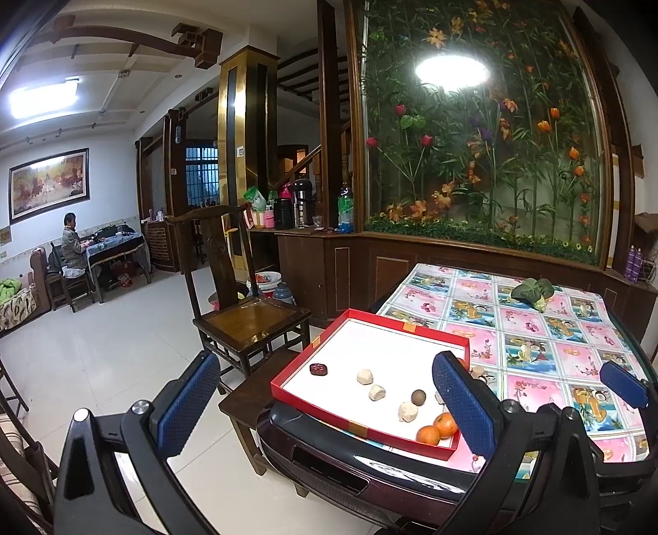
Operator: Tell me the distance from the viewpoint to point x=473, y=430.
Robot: It's about 2.6 inches away.
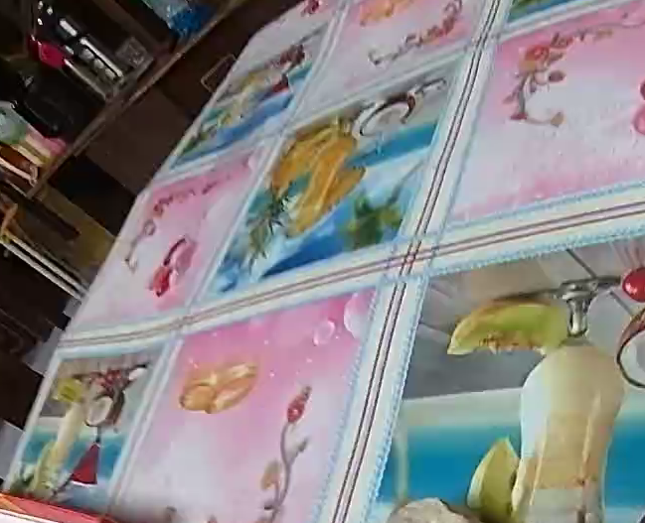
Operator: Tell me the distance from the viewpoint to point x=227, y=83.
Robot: It's about 21.6 inches away.
